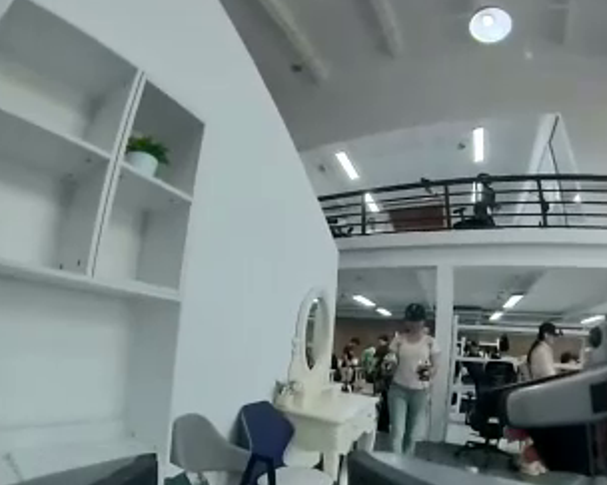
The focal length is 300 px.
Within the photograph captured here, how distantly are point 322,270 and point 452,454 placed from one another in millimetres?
2671

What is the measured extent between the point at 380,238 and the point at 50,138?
4.380 metres

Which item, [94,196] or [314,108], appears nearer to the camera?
[94,196]

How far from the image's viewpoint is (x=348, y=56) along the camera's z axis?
5340mm

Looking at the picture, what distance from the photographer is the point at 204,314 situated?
1.222m

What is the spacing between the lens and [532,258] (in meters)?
3.530

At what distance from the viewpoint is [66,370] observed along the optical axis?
66.3cm

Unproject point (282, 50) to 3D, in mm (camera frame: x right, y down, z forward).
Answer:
(-276, -3404, 5097)

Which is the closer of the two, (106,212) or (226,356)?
(106,212)

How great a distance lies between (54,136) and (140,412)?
0.835 metres

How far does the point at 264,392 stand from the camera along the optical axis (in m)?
1.587

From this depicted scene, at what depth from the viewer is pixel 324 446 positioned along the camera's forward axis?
1453mm

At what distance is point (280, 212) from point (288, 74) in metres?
4.725

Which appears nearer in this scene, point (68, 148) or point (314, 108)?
point (68, 148)

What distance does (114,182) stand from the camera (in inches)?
26.53

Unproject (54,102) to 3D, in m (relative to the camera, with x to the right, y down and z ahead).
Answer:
(-0.737, -0.479, 0.736)

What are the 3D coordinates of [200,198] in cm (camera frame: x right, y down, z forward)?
(-43.8, -20.1, 127.1)

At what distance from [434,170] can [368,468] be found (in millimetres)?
7184

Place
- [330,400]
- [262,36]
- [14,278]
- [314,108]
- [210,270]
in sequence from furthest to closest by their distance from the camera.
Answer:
1. [314,108]
2. [262,36]
3. [330,400]
4. [210,270]
5. [14,278]

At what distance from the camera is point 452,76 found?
189.64 inches

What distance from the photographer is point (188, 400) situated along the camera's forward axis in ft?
3.521

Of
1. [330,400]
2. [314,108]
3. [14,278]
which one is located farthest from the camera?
[314,108]

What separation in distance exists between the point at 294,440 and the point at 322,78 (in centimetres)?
589.1
